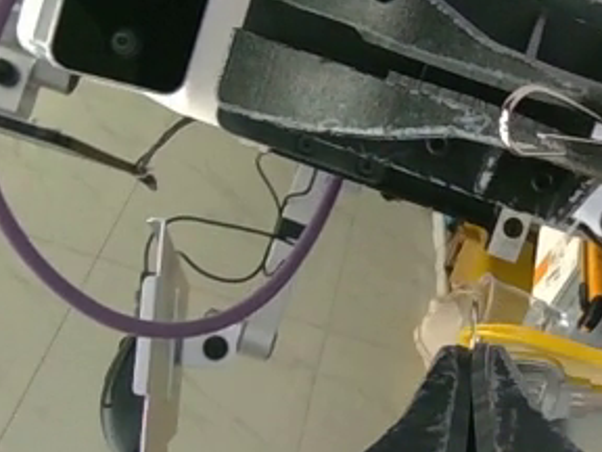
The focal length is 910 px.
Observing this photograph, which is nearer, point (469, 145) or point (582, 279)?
point (469, 145)

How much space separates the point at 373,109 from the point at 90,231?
9.571 ft

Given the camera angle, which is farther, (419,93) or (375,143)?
(375,143)

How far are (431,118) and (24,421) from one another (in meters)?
2.617

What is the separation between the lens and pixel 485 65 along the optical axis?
19.5 centimetres

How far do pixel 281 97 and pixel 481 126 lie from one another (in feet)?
0.225

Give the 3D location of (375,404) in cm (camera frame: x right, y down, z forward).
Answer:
(25.1, 58.9, 297.0)

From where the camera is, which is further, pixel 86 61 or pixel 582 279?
pixel 582 279

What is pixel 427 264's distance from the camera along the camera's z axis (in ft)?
10.981

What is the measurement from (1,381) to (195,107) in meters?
2.584

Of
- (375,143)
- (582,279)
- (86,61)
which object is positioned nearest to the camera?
(375,143)

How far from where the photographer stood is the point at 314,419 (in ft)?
9.531

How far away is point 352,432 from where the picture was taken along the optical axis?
9.507 ft

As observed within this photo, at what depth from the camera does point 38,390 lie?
8.878 ft

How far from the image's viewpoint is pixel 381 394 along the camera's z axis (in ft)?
9.856

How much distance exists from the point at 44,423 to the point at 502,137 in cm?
262.9

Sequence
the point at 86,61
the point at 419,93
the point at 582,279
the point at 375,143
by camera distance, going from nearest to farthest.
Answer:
the point at 419,93 < the point at 375,143 < the point at 86,61 < the point at 582,279

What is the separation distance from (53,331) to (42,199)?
1.635ft

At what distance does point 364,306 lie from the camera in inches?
126.15

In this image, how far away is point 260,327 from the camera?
84.0cm

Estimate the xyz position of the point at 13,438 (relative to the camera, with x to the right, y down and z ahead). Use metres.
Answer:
(-0.753, 0.575, 2.608)

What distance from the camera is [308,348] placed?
3.067m

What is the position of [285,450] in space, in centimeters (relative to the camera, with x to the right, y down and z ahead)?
(-3.8, 69.2, 282.0)
